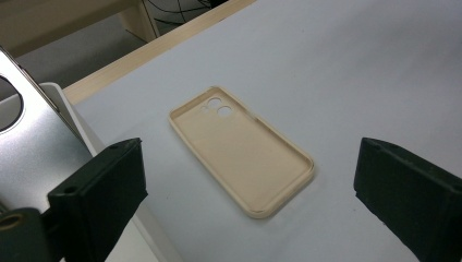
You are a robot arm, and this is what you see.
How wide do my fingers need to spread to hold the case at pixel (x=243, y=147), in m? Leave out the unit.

0.082

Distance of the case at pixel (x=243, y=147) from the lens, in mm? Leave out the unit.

252

